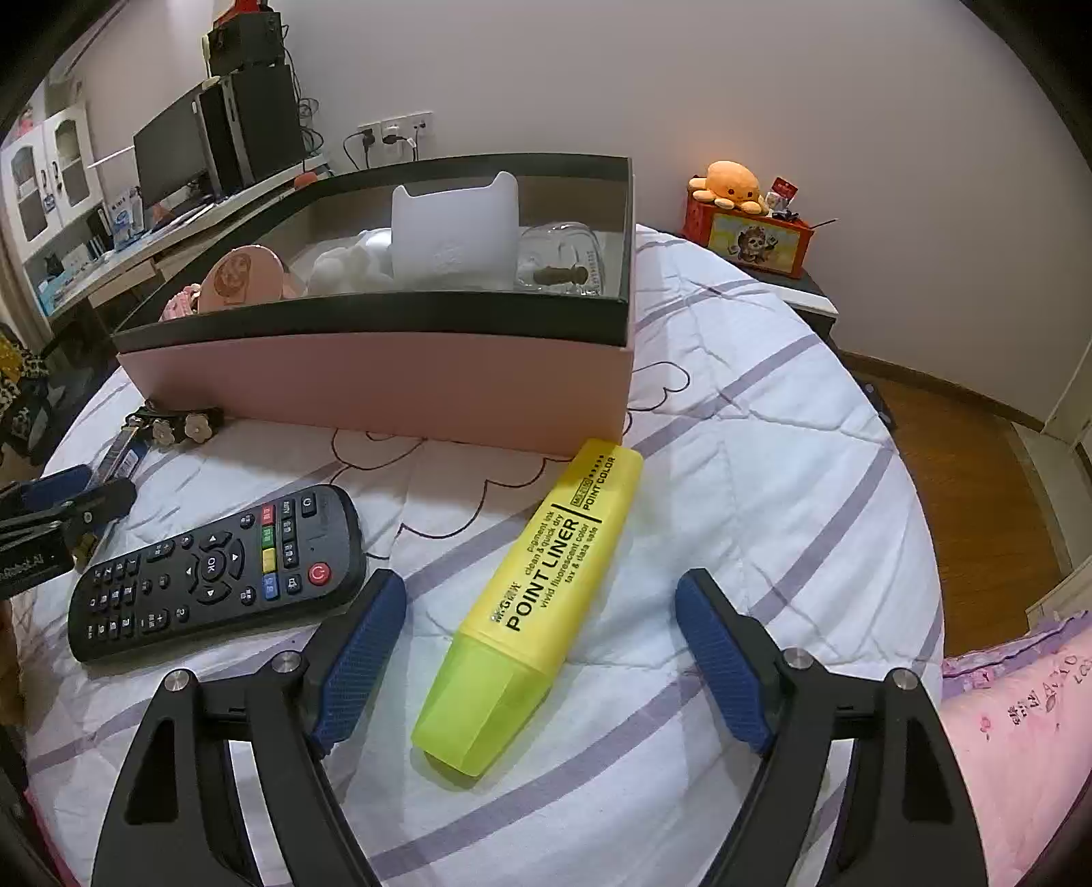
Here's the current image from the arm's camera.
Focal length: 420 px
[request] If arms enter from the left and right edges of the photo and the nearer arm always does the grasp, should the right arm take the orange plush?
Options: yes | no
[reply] yes
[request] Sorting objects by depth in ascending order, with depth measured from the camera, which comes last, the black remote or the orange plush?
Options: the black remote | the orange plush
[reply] the orange plush
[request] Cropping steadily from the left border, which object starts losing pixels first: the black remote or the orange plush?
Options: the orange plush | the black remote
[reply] the black remote
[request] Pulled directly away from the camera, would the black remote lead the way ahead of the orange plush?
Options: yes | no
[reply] no
